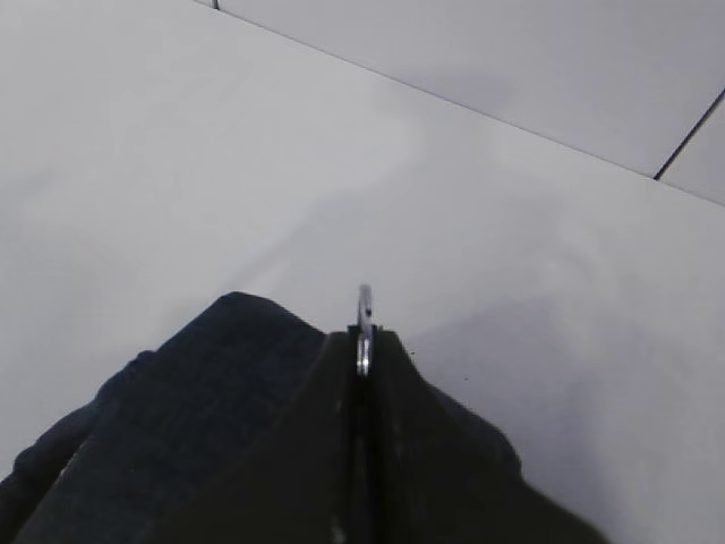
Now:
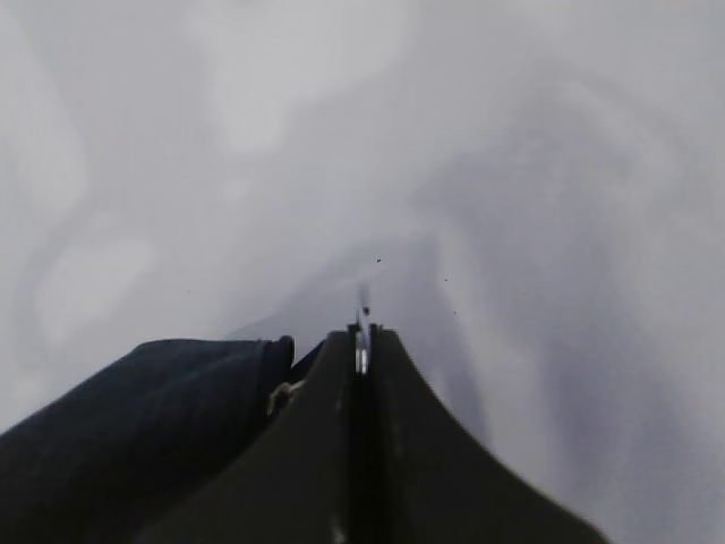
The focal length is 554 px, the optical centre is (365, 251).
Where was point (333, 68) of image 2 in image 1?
[395, 198]
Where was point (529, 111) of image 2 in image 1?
[545, 258]
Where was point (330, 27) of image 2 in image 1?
[396, 167]
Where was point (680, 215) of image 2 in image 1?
[657, 360]
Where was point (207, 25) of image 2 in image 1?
[301, 149]
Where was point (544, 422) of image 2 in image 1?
hidden
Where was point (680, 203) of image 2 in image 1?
[658, 350]
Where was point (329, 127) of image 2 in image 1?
[386, 242]
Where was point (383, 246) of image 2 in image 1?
[418, 343]
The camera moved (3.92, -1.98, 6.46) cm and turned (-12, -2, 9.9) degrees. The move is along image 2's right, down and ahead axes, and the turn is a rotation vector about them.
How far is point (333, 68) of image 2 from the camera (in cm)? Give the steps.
Match in image 1: (395, 198)
Lens distortion: small
Without the rotation = (395, 198) rotated by (12, 2, -9.9) degrees = (396, 71)
Shift in x = 396 - 333 = 63 px
Pixels from centre = 396 - 365 = 31 px
Depth = (focal length × move right - pixels from centre × move ahead) / shift = (554 × 3.92 - 31 × 6.46) / 63 = (2171.68 - 200.26) / 63 = 1971.42 / 63 = 31.3 cm
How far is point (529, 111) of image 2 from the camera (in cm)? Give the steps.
Match in image 1: (545, 258)
Lens distortion: small
Without the rotation = (545, 258) rotated by (12, 2, -9.9) degrees = (560, 106)
Shift in x = 560 - 529 = 31 px
Pixels from centre = 560 - 365 = 195 px
Depth = (focal length × move right - pixels from centre × move ahead) / shift = (554 × 3.92 - 195 × 6.46) / 31 = (2171.68 - 1259.7) / 31 = 911.98 / 31 = 29.4 cm
